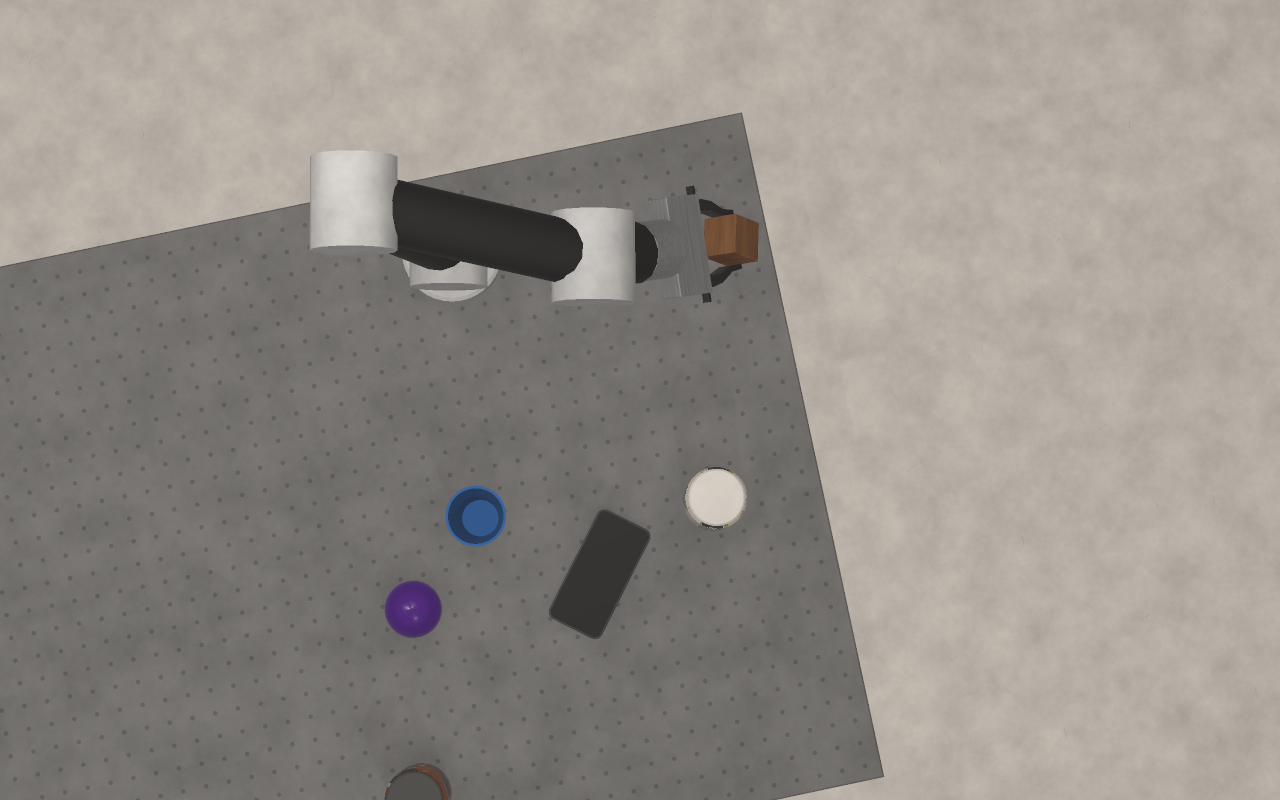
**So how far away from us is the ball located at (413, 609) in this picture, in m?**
3.33m

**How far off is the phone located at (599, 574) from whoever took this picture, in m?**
3.39m

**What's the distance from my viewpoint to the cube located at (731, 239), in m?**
3.26m

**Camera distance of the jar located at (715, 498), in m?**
3.26m

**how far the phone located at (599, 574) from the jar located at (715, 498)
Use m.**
0.21m

